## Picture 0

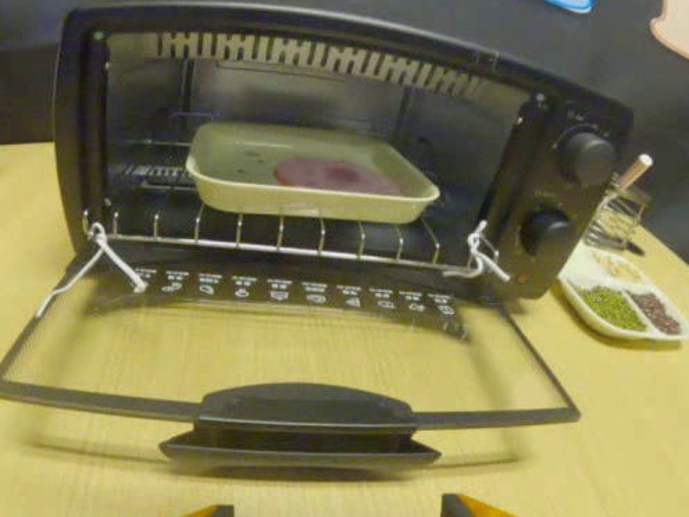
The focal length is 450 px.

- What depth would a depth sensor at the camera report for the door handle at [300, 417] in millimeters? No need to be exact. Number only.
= 167
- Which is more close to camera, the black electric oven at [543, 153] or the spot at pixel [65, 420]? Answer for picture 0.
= spot at pixel [65, 420]
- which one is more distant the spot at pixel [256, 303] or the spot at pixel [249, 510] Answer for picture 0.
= spot at pixel [256, 303]
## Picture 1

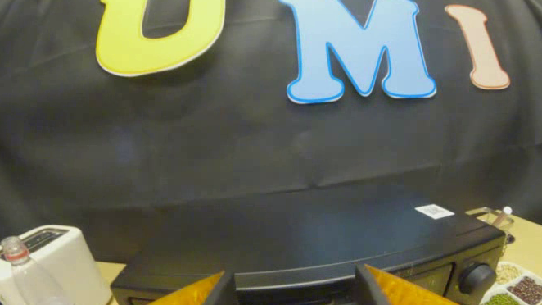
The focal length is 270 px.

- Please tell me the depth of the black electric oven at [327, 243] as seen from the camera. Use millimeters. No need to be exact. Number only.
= 217
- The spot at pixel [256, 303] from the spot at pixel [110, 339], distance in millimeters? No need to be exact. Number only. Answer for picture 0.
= 99
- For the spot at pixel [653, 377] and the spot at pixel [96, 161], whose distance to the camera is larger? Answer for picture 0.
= spot at pixel [653, 377]
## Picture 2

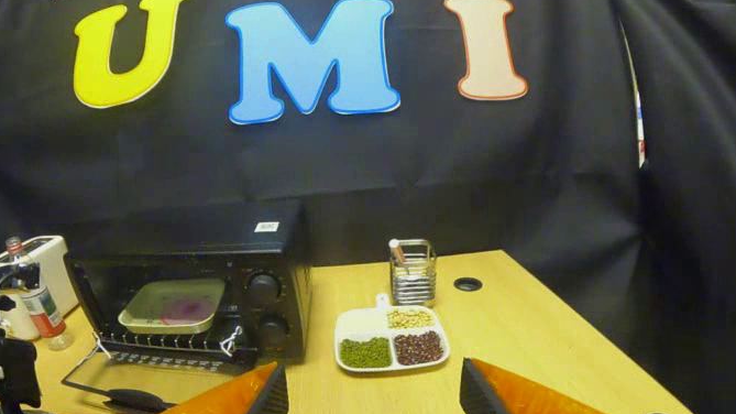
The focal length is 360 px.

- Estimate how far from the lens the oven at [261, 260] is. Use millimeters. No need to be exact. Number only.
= 389
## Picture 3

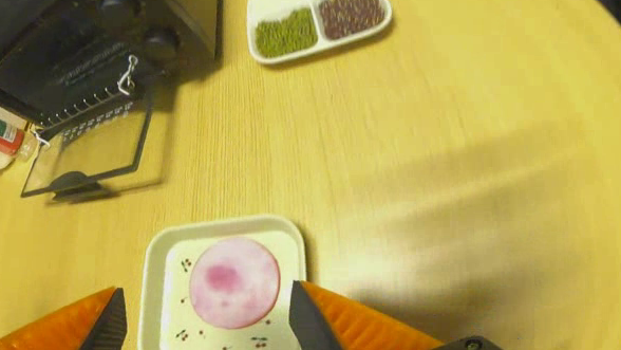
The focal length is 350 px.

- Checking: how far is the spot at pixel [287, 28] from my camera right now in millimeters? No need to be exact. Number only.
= 331
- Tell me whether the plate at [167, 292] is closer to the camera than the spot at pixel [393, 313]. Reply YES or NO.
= NO
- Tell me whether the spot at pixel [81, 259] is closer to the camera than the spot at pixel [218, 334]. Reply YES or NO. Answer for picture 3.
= NO
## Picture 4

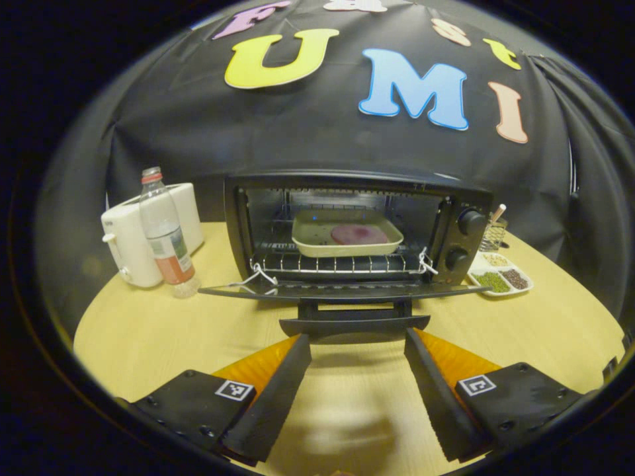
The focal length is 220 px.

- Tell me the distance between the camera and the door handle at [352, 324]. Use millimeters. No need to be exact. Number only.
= 149
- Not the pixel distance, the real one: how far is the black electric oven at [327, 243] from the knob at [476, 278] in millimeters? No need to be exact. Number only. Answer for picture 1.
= 154
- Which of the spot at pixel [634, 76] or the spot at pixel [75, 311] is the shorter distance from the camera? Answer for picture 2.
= spot at pixel [75, 311]
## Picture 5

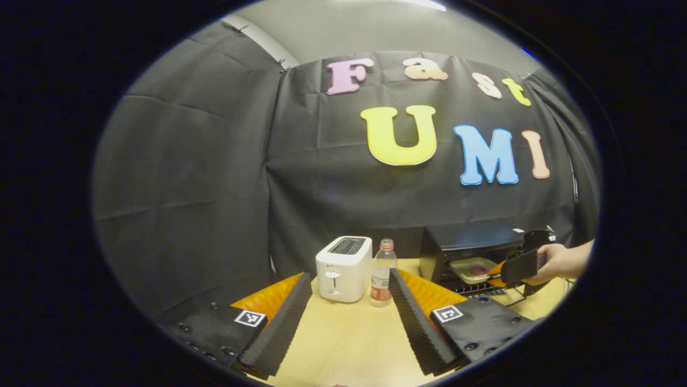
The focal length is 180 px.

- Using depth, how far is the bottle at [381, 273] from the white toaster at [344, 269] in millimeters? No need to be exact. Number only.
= 93
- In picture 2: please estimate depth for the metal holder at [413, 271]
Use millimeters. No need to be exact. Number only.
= 577
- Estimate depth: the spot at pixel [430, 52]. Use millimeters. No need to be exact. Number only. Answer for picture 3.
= 274
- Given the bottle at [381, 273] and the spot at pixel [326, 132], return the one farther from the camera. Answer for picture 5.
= spot at pixel [326, 132]
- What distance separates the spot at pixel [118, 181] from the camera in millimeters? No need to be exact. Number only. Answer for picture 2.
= 659
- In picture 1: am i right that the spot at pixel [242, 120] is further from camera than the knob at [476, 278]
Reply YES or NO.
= YES
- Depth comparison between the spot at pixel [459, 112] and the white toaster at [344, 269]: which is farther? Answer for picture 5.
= spot at pixel [459, 112]
